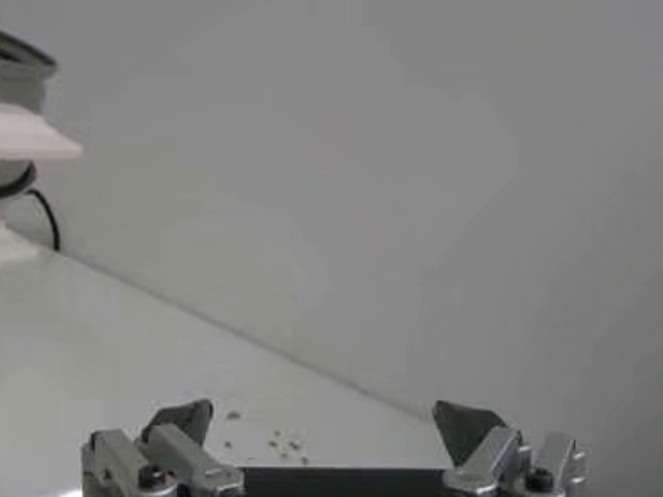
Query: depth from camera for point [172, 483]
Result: The distance from the camera to point [172, 483] is 14.1 cm.
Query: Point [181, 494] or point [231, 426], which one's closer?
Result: The nearer to the camera, of point [231, 426] and point [181, 494], is point [181, 494].
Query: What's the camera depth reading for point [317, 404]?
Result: Relative to the camera, point [317, 404] sits at a depth of 54.5 cm.
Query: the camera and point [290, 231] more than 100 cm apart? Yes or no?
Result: No.
